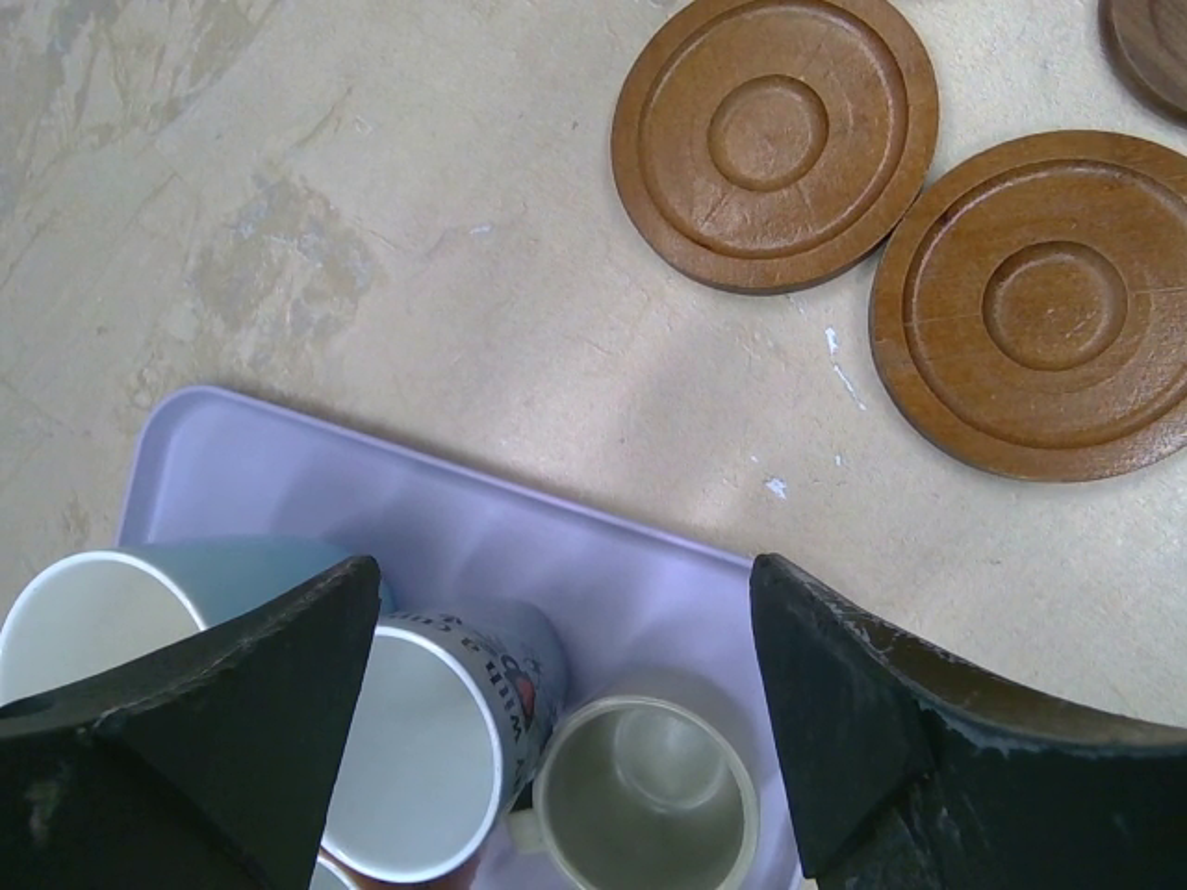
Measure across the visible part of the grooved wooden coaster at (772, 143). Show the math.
True span ≈ 10.8 cm
Edge pixels: (612, 146), (933, 146)
Span in the image = 933 − 612 = 321 px
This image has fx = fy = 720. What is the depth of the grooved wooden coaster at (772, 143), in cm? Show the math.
Depth = focal length × true span / span in the image = 720 × 10.8 / 321 = 24.2 cm
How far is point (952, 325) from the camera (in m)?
0.23
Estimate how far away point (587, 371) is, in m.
0.27
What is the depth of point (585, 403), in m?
0.27
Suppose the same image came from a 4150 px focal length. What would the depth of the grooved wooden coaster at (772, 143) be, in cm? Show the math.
Depth = focal length × true span / span in the image = 4150 × 10.8 / 321 = 139.6 cm
